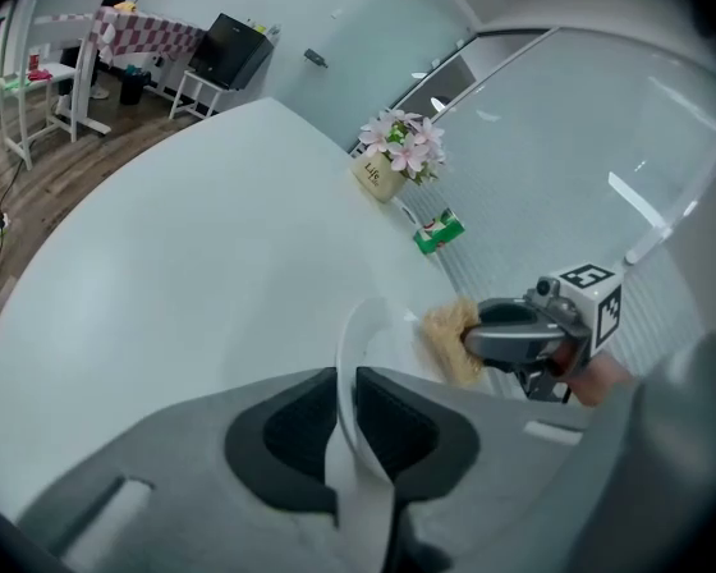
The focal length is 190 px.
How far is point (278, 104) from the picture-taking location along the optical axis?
1.079 ft

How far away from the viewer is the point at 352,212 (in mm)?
284

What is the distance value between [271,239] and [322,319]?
7.7 centimetres

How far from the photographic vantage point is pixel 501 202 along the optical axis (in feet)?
1.651

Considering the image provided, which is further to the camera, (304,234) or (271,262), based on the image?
(304,234)

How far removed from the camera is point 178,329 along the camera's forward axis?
7.3 cm

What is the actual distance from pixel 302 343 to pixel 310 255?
82 millimetres

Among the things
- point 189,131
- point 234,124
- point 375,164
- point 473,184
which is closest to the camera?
point 189,131

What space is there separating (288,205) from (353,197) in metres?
0.170

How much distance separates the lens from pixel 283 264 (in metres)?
0.144

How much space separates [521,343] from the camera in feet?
0.438

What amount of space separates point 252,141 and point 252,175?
0.271 ft

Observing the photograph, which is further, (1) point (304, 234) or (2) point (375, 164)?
(2) point (375, 164)

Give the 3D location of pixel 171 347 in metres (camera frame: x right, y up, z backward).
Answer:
(-0.087, -0.031, -0.067)

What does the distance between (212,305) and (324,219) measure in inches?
6.35

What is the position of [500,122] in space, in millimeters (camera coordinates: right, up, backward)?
(611, 670, -542)

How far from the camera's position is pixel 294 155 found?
25.1cm

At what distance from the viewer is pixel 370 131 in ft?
0.959

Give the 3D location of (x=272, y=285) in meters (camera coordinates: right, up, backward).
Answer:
(-0.059, 0.000, -0.128)

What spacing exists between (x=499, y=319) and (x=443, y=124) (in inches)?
43.95

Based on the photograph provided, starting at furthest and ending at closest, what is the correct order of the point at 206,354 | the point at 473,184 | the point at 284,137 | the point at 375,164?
the point at 473,184, the point at 375,164, the point at 284,137, the point at 206,354

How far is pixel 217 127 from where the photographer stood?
149 mm

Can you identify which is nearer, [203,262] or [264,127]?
[203,262]
